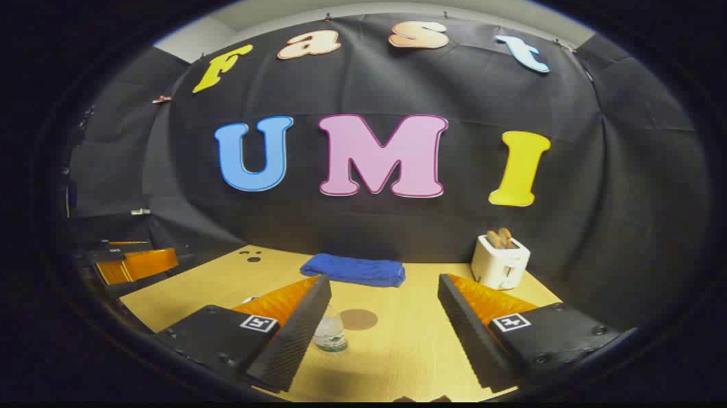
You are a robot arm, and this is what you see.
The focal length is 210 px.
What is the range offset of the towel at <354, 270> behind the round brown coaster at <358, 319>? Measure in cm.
24 cm
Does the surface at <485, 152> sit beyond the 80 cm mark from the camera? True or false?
false
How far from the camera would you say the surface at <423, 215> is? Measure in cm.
65 cm
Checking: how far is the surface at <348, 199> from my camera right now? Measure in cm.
65 cm
